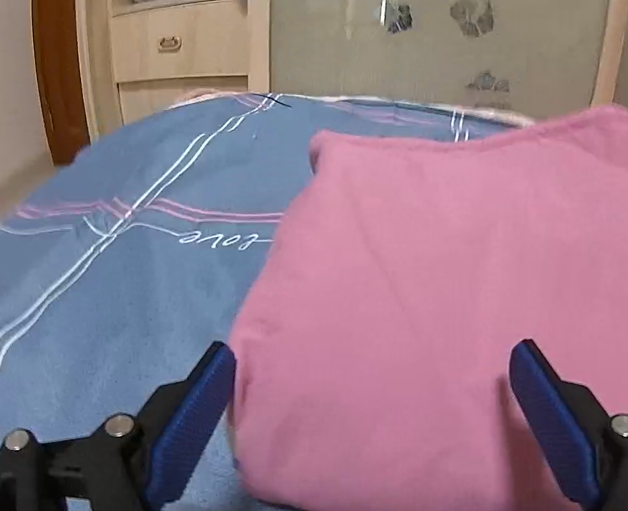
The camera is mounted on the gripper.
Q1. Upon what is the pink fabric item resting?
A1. The blue bedding

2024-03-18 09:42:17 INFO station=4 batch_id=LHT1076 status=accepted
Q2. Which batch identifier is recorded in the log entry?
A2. The recorded batch identifier is LHT1076.

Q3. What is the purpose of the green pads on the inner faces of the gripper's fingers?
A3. The pads on the gripper's fingers are blue, not green, and they appear to be for gripping objects.

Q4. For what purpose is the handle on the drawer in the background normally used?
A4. Pulling the drawer open

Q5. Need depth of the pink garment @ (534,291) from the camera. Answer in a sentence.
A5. The depth of the pink garment @ (534,291) is 15.0 centimetres.

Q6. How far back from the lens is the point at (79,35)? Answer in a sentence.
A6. The point at (79,35) sits 78.9 centimetres from the camera.

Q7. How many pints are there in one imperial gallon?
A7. Eight pints

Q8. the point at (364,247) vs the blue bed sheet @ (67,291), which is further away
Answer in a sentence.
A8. As for the point at (364,247) and the blue bed sheet @ (67,291), the farther away is the blue bed sheet @ (67,291).

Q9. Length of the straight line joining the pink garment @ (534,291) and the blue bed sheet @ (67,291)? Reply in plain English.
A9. Straight-line distance, the pink garment @ (534,291) to the blue bed sheet @ (67,291): 29.0 centimetres.

